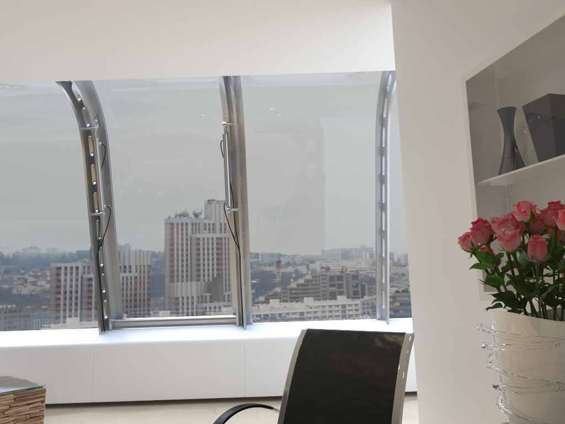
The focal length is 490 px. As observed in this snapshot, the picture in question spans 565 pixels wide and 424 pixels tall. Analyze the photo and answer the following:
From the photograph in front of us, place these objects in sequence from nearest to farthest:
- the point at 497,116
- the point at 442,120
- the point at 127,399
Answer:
1. the point at 497,116
2. the point at 442,120
3. the point at 127,399

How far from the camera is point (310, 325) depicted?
5.28 metres

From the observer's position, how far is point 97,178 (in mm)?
4979

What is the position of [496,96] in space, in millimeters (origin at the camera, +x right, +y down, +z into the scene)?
(799, -432, 1828)

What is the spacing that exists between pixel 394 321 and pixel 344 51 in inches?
118

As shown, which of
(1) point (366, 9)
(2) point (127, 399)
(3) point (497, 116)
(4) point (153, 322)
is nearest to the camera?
(3) point (497, 116)

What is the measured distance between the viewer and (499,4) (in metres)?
2.07

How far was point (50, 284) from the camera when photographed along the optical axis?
545cm

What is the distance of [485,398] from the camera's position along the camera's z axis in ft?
7.08

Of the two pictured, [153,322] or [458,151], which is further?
[153,322]

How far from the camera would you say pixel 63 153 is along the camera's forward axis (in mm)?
5243

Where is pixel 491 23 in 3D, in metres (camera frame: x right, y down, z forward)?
(0.90, -0.81, 2.12)

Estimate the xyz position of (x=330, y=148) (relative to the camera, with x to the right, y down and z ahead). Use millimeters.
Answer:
(513, -679, 5260)

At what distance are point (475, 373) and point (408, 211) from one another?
3.21ft

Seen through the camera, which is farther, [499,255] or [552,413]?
[499,255]

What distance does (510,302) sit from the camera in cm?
122

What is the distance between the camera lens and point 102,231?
5139mm

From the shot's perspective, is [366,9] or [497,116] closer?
[497,116]

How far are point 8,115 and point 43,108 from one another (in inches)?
15.5

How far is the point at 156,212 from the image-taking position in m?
5.35

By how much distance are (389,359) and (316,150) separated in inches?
130

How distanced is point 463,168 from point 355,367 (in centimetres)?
107

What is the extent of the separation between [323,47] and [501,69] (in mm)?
1991
